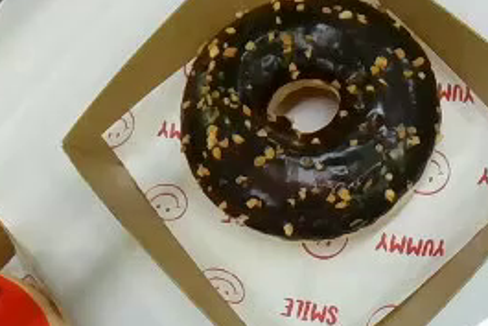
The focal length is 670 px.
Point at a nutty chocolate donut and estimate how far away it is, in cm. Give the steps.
Position in the image: (288, 183)
Endpoints: (181, 115), (439, 115)
Apparent size = 439 − 181 = 258 px
True size ≈ 9.0 cm
Distance from the camera = focal length × true size ÷ apparent size = 670 × 9.0 ÷ 258 = 23.4 cm
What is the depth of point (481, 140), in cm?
23.8
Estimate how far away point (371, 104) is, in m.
0.218
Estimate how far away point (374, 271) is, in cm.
24.2
